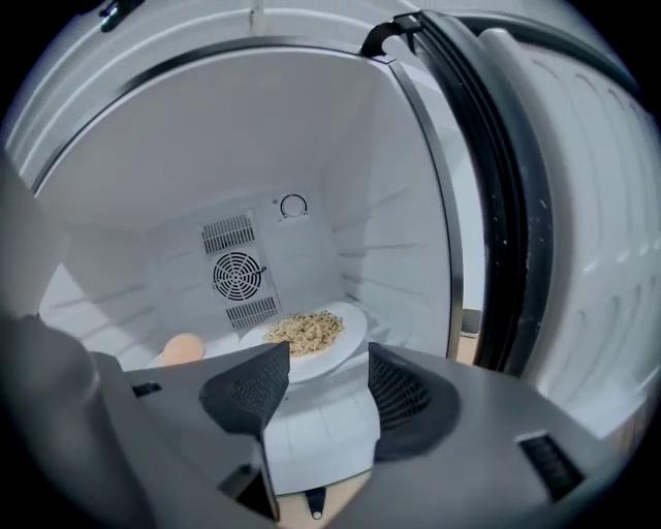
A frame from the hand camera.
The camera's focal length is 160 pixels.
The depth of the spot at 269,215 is 0.244 metres.
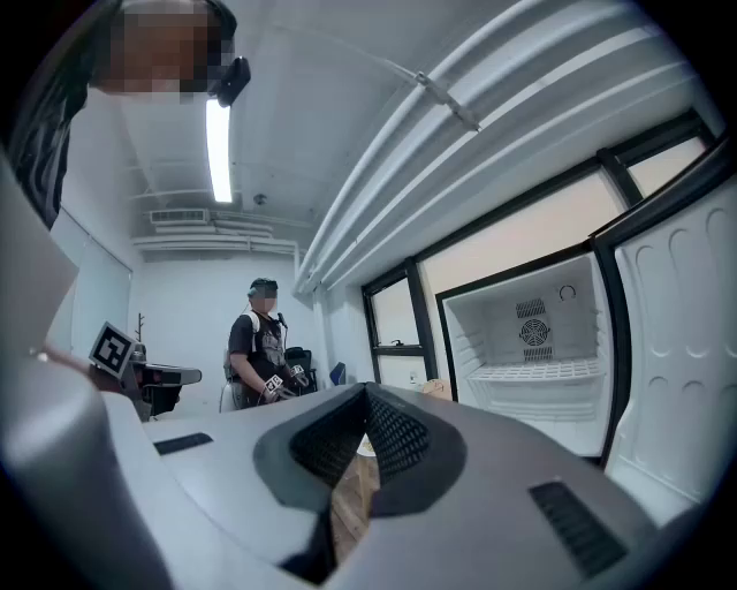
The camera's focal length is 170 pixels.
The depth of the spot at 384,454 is 0.079 metres.
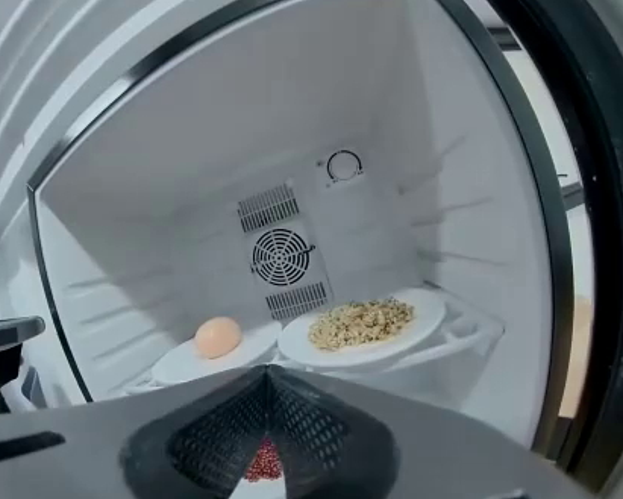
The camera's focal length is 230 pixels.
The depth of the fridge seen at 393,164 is 0.259 metres.
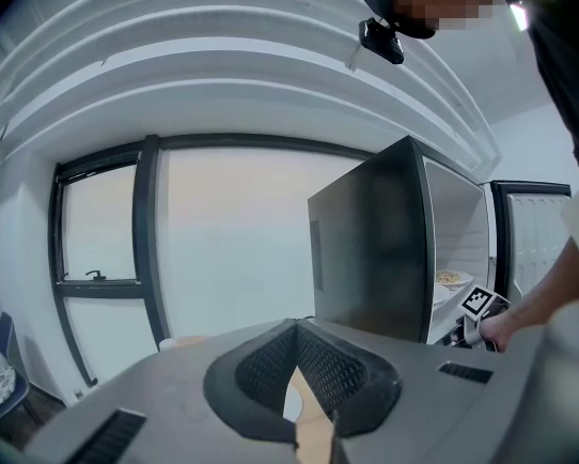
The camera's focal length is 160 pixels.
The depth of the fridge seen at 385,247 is 0.214 metres.
